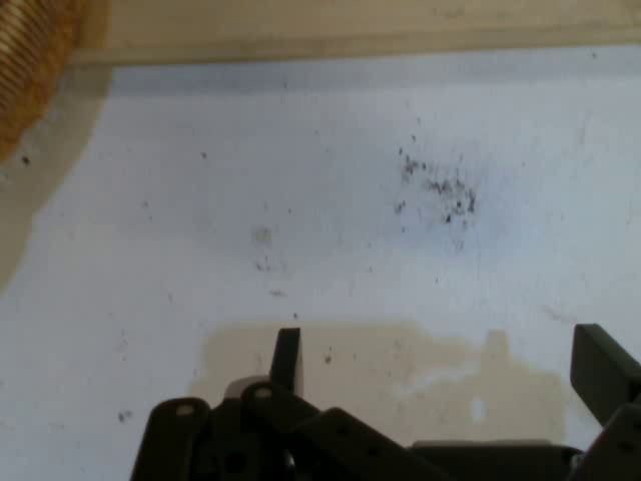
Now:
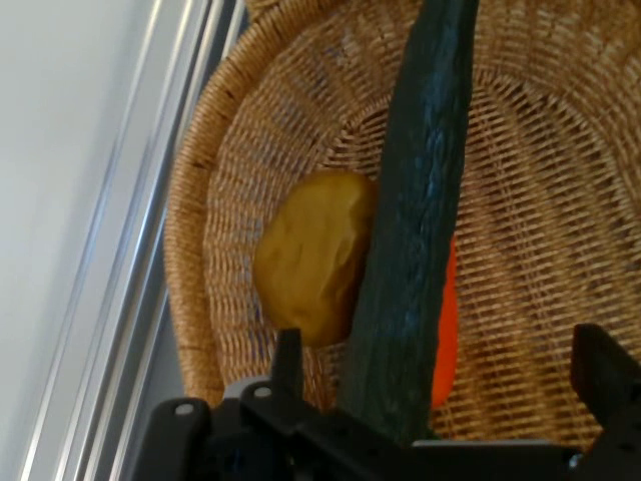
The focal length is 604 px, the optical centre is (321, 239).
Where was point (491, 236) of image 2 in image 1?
out of view
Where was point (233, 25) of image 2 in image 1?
out of view
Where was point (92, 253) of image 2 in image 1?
out of view
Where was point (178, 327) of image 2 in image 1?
out of view
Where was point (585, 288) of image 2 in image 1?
out of view
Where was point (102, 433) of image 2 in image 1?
out of view
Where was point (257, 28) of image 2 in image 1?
out of view
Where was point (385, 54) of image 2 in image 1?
out of view
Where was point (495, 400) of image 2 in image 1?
out of view
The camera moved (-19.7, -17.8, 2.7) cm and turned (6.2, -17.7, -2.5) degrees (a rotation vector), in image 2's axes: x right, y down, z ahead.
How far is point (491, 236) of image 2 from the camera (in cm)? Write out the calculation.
Match in image 1: out of view, so can't triangulate
Estimated depth: about 31.6 cm
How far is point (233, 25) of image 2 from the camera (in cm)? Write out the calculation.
Match in image 1: out of view, so can't triangulate
Estimated depth: about 46.9 cm
